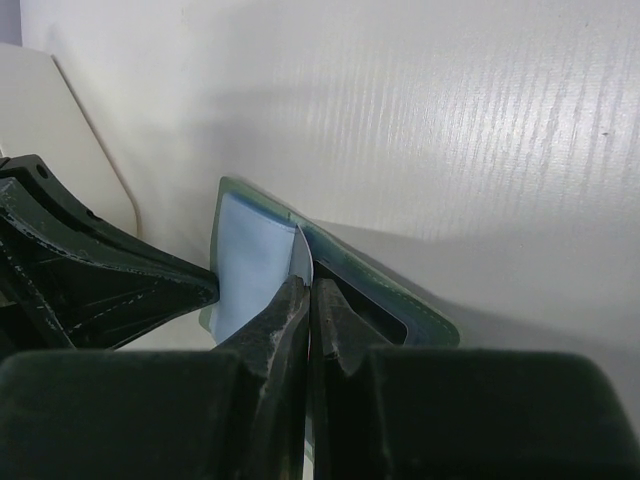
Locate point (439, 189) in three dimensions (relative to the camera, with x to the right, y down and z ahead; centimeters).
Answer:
(4.5, -1.7, 14.4)

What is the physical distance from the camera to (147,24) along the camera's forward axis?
0.958 feet

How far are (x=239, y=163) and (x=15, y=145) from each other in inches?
8.69

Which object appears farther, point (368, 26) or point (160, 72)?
point (160, 72)

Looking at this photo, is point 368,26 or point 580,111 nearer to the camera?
point 580,111

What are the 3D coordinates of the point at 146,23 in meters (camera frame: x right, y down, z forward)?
(-0.129, -0.161, 0.293)

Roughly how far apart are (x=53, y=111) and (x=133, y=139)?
124mm

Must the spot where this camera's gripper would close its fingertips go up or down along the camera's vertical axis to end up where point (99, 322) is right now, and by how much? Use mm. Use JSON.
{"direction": "down", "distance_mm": 27}

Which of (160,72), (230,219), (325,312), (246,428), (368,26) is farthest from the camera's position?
(160,72)

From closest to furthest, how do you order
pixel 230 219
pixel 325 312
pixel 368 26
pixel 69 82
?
pixel 325 312 → pixel 368 26 → pixel 230 219 → pixel 69 82

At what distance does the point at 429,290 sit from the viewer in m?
0.148

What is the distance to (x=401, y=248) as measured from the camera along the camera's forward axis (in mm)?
156

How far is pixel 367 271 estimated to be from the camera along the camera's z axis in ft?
0.528

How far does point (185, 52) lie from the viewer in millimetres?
257

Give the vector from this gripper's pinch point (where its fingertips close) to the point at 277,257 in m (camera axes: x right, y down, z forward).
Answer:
(-0.017, -0.008, 0.047)

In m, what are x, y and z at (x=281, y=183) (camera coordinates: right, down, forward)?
(-0.018, -0.027, 0.202)

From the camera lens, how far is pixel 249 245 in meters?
0.210

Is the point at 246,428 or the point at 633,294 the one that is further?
the point at 633,294

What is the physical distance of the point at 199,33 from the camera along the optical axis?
0.802 feet

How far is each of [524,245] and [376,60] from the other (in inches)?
3.60

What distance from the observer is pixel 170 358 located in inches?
1.28

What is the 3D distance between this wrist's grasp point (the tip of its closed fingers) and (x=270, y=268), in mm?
55

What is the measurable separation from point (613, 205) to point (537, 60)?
49 mm

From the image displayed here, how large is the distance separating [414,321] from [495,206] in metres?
0.050

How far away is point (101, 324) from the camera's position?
0.691 feet

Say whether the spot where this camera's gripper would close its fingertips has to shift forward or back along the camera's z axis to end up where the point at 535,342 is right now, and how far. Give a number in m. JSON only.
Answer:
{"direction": "back", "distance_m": 0.025}

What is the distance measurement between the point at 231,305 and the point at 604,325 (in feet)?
0.577
